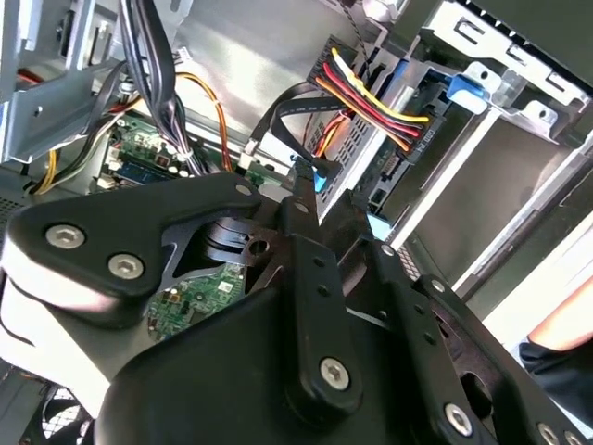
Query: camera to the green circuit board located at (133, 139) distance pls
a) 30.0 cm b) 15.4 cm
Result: a
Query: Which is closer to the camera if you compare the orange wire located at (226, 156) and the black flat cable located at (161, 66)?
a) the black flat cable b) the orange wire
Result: a
